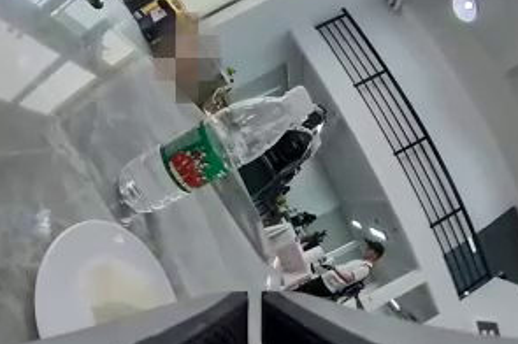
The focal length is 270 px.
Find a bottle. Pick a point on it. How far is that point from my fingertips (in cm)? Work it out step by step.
Where the fingertips would meet: at (268, 282), depth ≈ 11.0 cm
Bottle: at (241, 130), depth ≈ 28.2 cm
Ahead = object depth - fingertip depth = 28.2 - 11.0 = 17.2 cm
Right of the fingertips ≈ -1.7 cm
Down from the fingertips ≈ -8.5 cm
Straight-line distance = √(ahead² + right² + down²) = √(17.2² + (-1.7)² + (-8.5)²) = 19.3 cm
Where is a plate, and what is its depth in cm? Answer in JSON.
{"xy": [97, 274], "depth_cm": 20.7}
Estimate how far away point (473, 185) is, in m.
4.178
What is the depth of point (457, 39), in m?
4.468
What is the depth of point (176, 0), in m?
3.547
